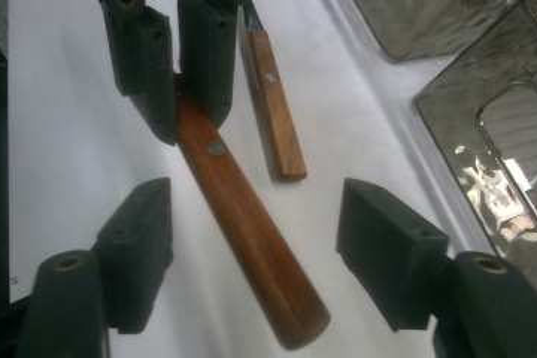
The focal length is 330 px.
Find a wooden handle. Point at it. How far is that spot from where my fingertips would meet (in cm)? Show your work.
Where the fingertips would meet: pixel (251, 197), depth ≈ 11.2 cm
Wooden handle: pixel (293, 308), depth ≈ 8.3 cm
Ahead = object depth - fingertip depth = 8.3 - 11.2 = -2.9 cm
Right of the fingertips ≈ 0.8 cm
Down from the fingertips ≈ 2.6 cm
Total distance = sqrt(ahead^2 + right^2 + down^2) = sqrt((-2.9)^2 + 0.8^2 + 2.6^2) = 4.0 cm
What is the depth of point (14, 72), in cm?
17.3
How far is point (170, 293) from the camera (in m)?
0.145
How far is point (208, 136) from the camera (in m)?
0.107
